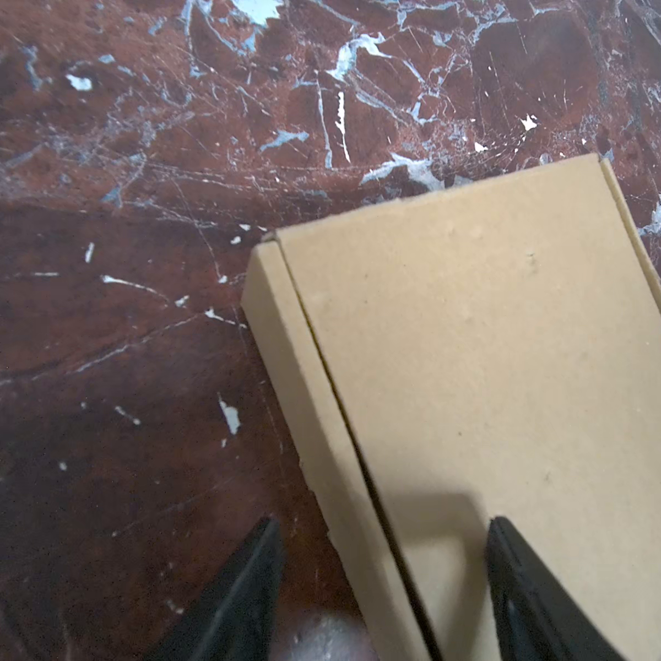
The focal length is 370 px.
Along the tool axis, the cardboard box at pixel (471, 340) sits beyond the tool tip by 0.032 m.
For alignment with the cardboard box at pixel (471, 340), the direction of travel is right.
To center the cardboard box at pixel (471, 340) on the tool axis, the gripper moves 0.025 m to the right and 0.036 m up.
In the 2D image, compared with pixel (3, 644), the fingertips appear higher.
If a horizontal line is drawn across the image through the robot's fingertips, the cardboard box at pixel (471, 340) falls above it.
